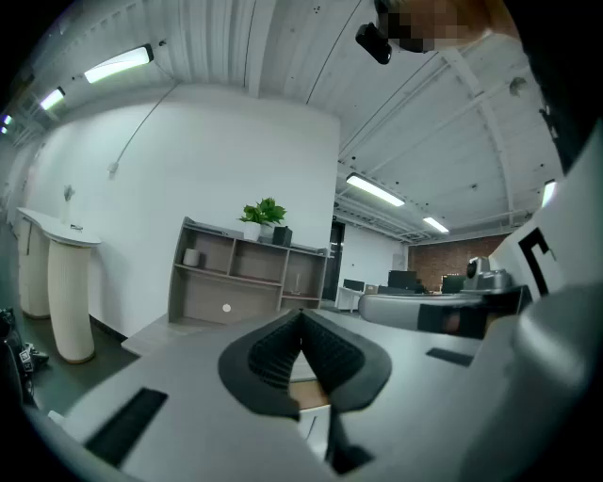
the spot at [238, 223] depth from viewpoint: 88.2 cm
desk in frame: True
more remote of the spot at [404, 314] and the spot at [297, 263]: The spot at [297, 263]
